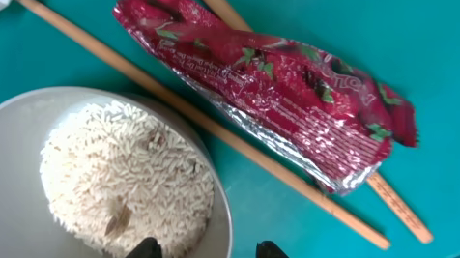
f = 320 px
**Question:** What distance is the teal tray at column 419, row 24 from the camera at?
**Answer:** 0.135 m

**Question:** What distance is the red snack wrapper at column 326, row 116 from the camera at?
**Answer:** 0.127 m

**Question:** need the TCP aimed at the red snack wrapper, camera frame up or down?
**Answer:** up

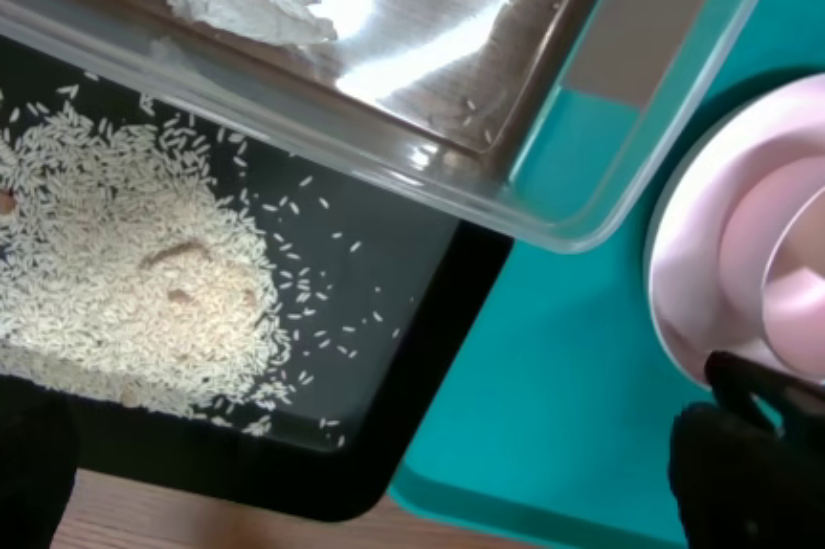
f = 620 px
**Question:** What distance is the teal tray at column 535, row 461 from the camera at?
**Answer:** 0.370 m

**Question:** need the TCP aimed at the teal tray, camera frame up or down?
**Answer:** down

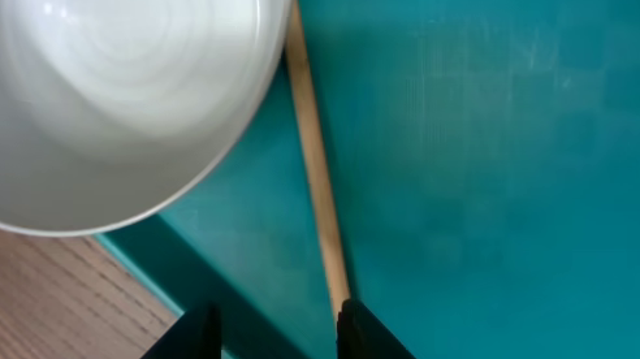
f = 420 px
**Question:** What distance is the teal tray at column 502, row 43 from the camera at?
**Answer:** 0.123 m

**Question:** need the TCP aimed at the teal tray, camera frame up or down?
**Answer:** up

